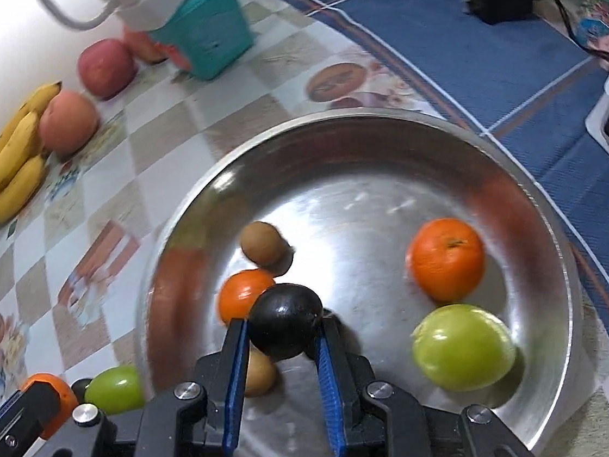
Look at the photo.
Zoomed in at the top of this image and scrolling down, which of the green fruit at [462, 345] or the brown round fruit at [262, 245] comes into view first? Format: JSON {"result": "the brown round fruit"}
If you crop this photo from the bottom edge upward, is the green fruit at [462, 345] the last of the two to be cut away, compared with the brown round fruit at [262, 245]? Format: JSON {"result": "no"}
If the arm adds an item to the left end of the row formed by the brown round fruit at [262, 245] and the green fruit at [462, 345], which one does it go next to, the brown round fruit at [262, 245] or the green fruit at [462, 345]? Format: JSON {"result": "the brown round fruit"}
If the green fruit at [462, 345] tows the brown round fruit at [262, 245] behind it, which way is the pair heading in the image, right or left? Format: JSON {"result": "right"}
